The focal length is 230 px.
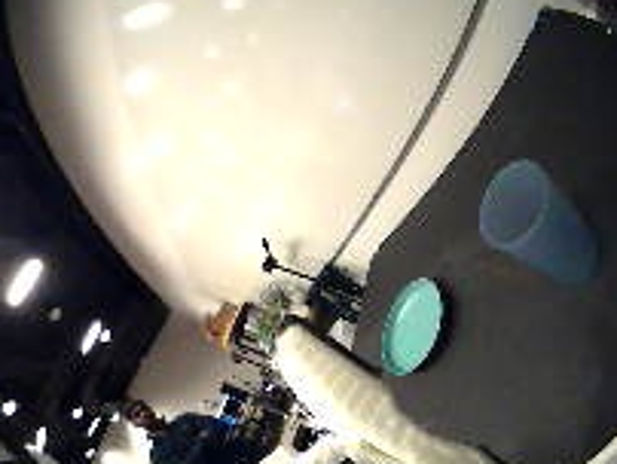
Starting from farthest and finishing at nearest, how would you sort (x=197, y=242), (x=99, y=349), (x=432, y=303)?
1. (x=99, y=349)
2. (x=197, y=242)
3. (x=432, y=303)

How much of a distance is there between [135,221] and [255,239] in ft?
4.863

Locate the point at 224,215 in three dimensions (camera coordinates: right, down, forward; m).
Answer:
(-0.506, -0.100, 1.359)

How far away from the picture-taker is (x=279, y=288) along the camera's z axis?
5.739 feet

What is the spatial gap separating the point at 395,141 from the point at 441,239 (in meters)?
0.340

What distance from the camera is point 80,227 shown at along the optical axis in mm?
2629

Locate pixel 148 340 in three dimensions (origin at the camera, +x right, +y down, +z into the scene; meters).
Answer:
(-4.229, 2.996, 5.093)

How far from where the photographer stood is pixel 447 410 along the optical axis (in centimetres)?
31.1

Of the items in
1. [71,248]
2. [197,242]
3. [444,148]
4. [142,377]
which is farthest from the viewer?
[142,377]

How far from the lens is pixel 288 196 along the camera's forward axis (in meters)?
1.072

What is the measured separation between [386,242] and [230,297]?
216.0cm

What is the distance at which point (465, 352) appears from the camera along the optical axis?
1.150ft

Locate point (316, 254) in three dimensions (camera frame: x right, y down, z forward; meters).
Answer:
(0.046, 0.134, 1.372)

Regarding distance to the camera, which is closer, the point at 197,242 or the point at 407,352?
the point at 407,352

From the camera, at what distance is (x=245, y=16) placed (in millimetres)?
513

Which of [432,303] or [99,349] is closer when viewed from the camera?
[432,303]

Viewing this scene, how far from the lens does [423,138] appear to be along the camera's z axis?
681mm

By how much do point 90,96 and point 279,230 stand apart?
4.811 feet

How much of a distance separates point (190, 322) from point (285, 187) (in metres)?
6.425

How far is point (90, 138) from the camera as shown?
1214 millimetres

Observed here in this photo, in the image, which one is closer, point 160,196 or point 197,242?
point 160,196

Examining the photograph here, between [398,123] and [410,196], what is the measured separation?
30.1cm

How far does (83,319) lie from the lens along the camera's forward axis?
2.950 meters
